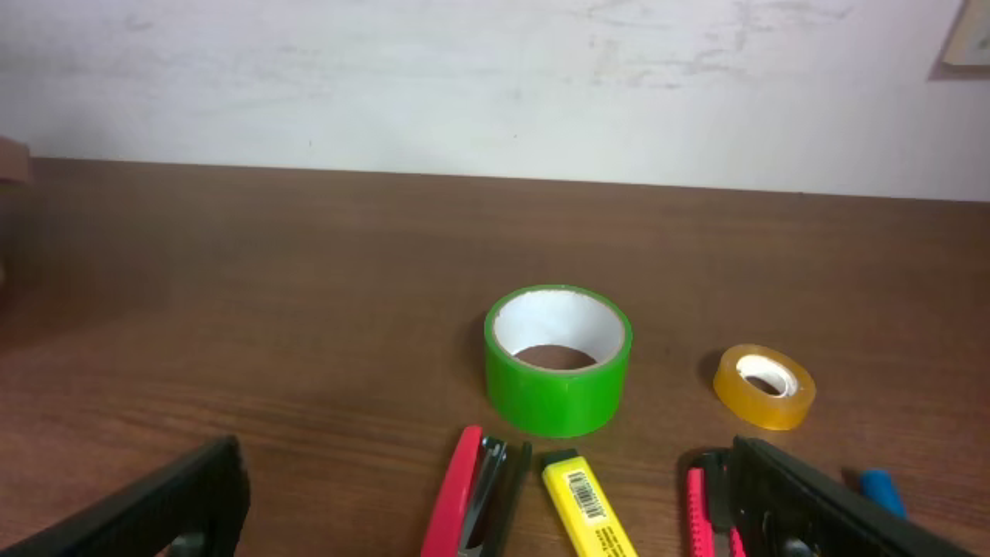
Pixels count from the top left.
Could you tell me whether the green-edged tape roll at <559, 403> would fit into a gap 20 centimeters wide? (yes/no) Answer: Yes.
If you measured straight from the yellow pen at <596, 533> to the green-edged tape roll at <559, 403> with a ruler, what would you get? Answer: Approx. 7 centimeters.
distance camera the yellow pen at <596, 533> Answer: Approx. 23 centimeters.
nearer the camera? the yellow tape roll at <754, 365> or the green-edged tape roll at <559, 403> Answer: The green-edged tape roll.
